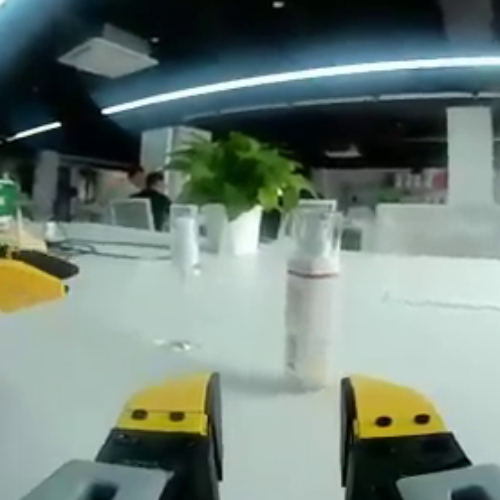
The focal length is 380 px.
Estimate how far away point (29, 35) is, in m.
2.996
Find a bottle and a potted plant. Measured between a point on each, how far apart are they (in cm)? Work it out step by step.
Bottle: at (316, 230), depth ≈ 24.3 cm
Potted plant: at (239, 175), depth ≈ 91.5 cm
Difference in the image plane ≈ 16.3 cm
Depth difference = 91.5 - 24.3 = 67.2 cm
Straight-line distance = √(difference in the image plane² + depth difference²) = √(16.3² + 67.2²) = 69.1 cm
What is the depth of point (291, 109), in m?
4.950
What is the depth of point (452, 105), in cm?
466.9
